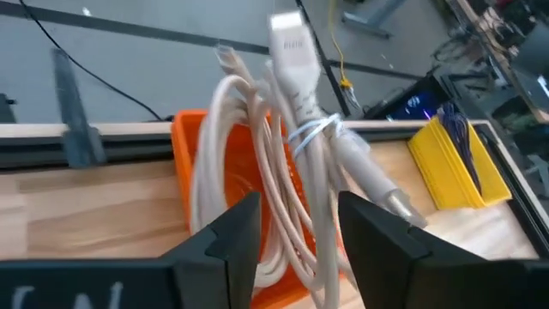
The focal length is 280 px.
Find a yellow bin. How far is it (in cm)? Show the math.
Pixel: (449, 180)
Endpoints: (433, 119), (477, 208)
Span in pixels = √((477 - 433)² + (208 - 119)²) = 99 px
True span ≈ 14.6 cm
Depth = focal length · true span / span in pixels = 280 · 14.6 / 99 = 41.3 cm
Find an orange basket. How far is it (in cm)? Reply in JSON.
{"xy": [288, 291], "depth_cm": 20.2}
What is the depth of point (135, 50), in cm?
126.8
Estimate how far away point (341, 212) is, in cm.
10.1
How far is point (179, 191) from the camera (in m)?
0.253
